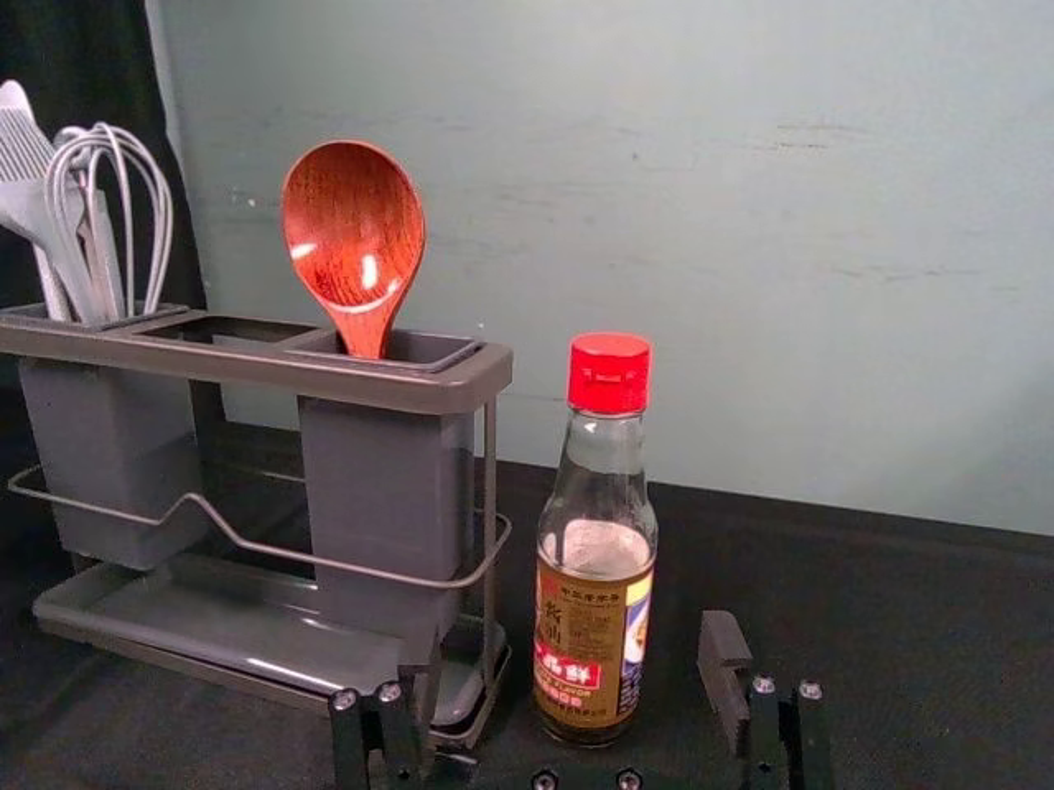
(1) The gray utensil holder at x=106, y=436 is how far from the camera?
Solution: 28cm
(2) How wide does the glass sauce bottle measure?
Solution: 4cm
